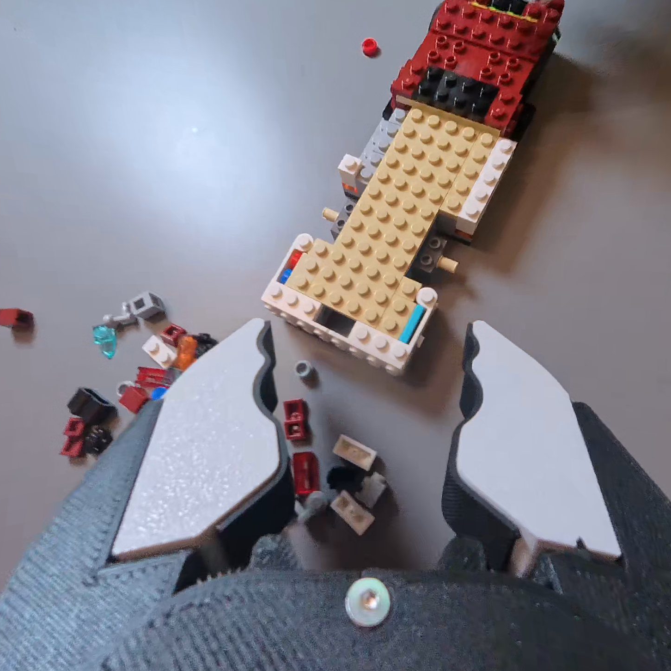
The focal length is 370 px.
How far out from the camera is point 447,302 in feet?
0.522

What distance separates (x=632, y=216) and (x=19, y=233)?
0.300 m

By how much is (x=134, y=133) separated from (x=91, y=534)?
219 mm

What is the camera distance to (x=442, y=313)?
0.520 feet

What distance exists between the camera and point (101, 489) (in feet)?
0.236

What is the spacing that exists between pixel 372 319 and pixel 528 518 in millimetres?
92

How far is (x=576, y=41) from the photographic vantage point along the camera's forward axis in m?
0.177

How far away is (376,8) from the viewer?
0.206 m

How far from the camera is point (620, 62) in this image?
17.0cm

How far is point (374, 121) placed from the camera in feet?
0.621

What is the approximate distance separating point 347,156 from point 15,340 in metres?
0.183

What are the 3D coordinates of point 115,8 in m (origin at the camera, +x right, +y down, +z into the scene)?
(-0.128, -0.195, 0.244)

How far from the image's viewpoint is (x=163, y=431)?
84 millimetres

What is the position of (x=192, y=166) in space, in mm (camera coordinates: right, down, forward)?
(-71, -87, 204)

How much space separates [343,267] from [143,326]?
0.102m

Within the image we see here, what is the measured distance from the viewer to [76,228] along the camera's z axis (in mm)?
209

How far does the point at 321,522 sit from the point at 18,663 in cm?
11.0

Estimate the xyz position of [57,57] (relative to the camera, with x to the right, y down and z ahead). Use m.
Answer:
(-0.160, -0.163, 0.243)
